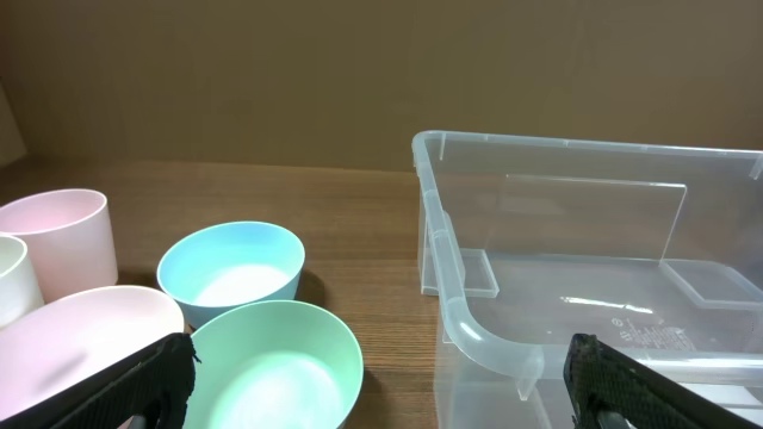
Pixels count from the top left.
Horizontally, the small pale pink bowl at (88,329) is offset from the gripper to the left.
The lateral correction needed for the pink cup at (78,232) is to the left.
The remaining forward travel before the fingers are even with the small pale pink bowl at (88,329) is 14.9 centimeters.
To reach the container at (591,237), the hand has to go right.
